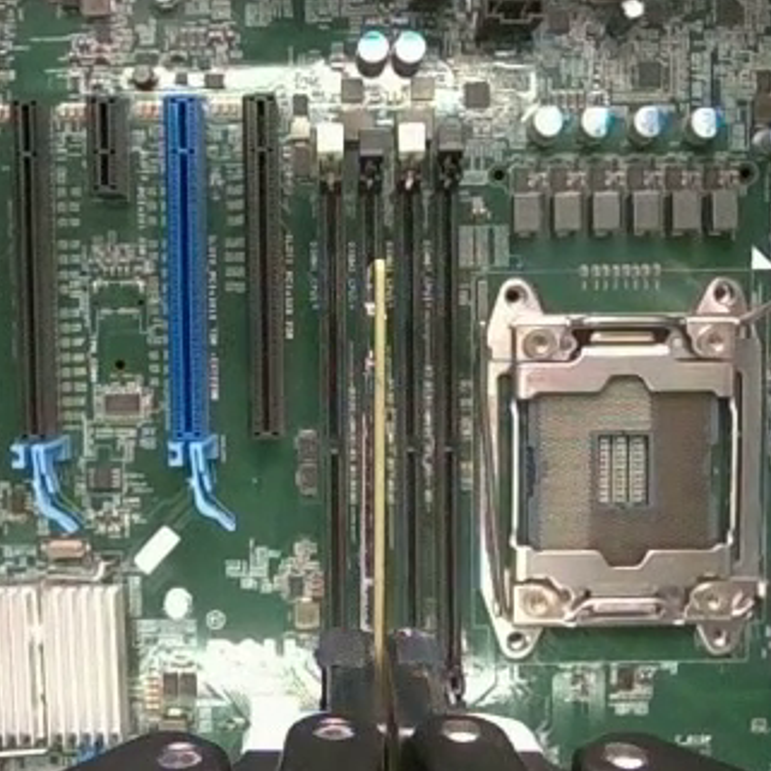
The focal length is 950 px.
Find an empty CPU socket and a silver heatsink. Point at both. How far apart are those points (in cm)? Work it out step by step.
Empty CPU socket: at (623, 476), depth ~ 25.5 cm
Silver heatsink: at (39, 661), depth ~ 25.6 cm
Gap in the image plane ~ 16.6 cm
Depth gap = 25.6 - 25.5 = 0.1 cm
Total distance = sqrt(gap in the image plane**2 + depth gap**2) = sqrt(16.6**2 + 0.1**2) = 16.6 cm
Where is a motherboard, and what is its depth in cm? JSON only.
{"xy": [164, 577], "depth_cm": 26.1}
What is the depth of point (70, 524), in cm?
24.4
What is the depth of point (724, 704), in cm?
26.1
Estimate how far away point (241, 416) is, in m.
0.258
